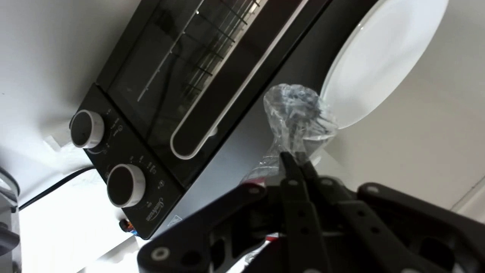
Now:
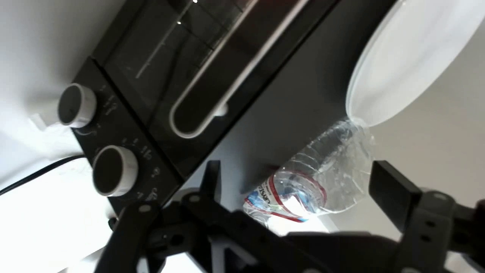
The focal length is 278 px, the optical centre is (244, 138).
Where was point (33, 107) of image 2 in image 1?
[46, 130]
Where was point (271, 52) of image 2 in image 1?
[250, 81]
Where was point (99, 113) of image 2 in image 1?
[107, 134]
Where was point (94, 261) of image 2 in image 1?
[109, 259]
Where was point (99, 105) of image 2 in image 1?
[106, 127]
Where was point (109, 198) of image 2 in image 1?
[122, 208]
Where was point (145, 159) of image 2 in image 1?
[151, 173]
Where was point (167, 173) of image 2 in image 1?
[170, 185]
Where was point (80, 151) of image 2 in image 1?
[90, 164]
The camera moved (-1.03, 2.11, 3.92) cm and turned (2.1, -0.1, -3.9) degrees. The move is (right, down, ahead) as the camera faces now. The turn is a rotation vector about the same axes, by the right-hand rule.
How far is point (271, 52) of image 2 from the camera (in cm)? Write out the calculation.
Match in image 1: (250, 81)
Lens distortion: small
With the camera's turn undone = (250, 81) rotated by (-2.1, 0.1, 3.9) degrees = (254, 92)
Parallax in y = 92 − 52 = 40 px
Pixels from centre = 92 − 138 = -46 px
Depth = (focal length × move down − pixels from centre × move ahead) / parallax = (278 × 2.11 − (-46) × 3.92) / 40 = (586.58 − (-180.32)) / 40 = 766.9 / 40 = 19.2 cm
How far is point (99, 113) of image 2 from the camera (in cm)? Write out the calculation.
Match in image 1: (107, 134)
Lens distortion: small
With the camera's turn undone = (107, 134) rotated by (-2.1, 0.1, 3.9) degrees = (108, 135)
Parallax in y = 135 − 113 = 22 px
Pixels from centre = 135 − 138 = -3 px
Depth = (focal length × move down − pixels from centre × move ahead) / parallax = (278 × 2.11 − (-3) × 3.92) / 22 = (586.58 − (-11.76)) / 22 = 598.34 / 22 = 27.2 cm
